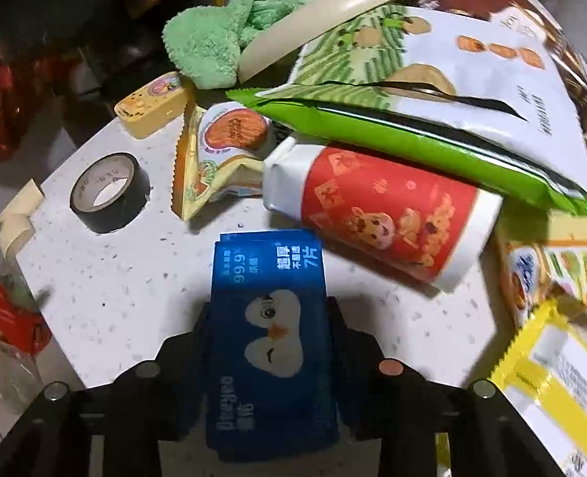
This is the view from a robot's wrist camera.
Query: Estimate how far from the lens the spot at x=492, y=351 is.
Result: Looking through the camera, the spot at x=492, y=351 is about 0.11 m away.
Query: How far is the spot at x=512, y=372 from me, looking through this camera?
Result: The photo places the spot at x=512, y=372 at a depth of 0.09 m.
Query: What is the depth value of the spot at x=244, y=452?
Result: The z-distance from the camera to the spot at x=244, y=452 is 0.08 m.
